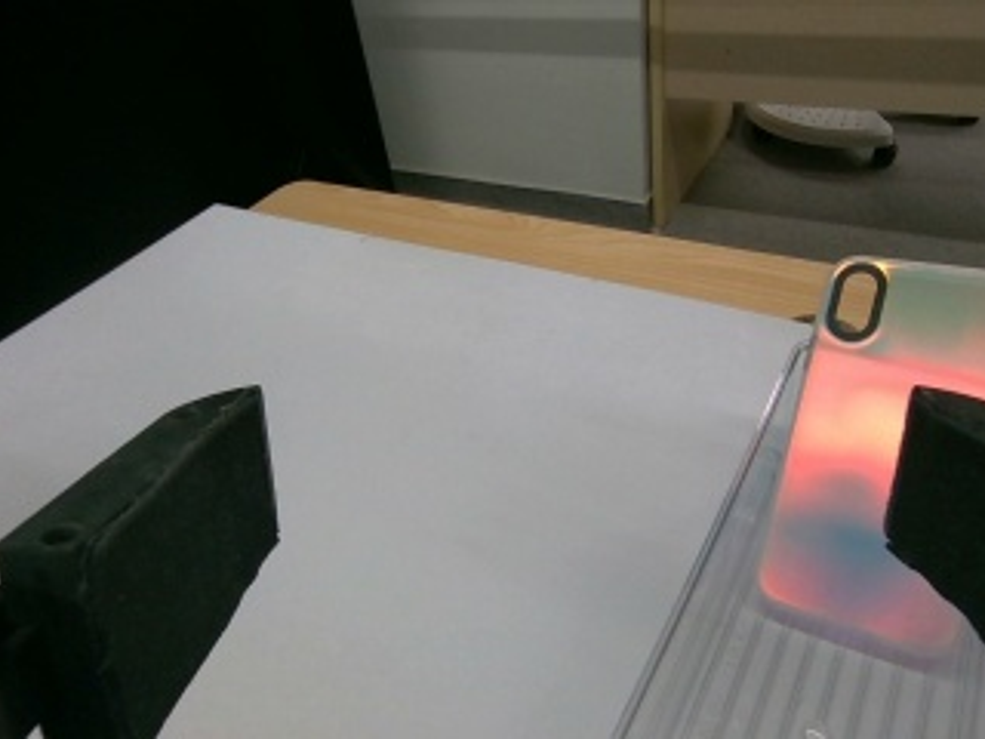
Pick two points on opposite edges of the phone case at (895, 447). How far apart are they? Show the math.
True size ≈ 14.8 cm
Edge pixels: (847, 641), (940, 267)
Apparent size = √((940 - 847)² + (641 - 267)²) = 385 px
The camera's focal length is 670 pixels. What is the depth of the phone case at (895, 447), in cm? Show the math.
Distance from the camera = focal length × true size / apparent size = 670 × 14.8 / 385 = 25.8 cm
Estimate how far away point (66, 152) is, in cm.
112.3
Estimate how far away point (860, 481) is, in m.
0.255
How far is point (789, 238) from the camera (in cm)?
153.0
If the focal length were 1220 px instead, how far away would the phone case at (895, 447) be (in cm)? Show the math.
Distance from the camera = focal length × true size / apparent size = 1220 × 14.8 / 385 = 46.9 cm
